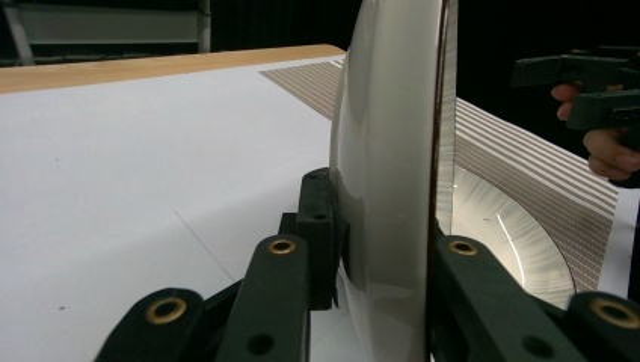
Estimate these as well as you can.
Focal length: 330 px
Question: distance from camera to point (385, 178) (millimeters)?
Answer: 67 mm

Question: How far off is point (6, 160) from whoever took this picture (millimeters)?
Answer: 240 mm

Question: Order point (2, 133) and point (557, 314) by distance to the camera: which is closest?
Answer: Point (557, 314)

Question: Checking: how far is point (6, 160) from point (126, 192) (millimeters)?
Answer: 89 mm

Question: Work out how far point (126, 192) is from the camera's viewpoint. I need it in millimeters.
Answer: 243 mm

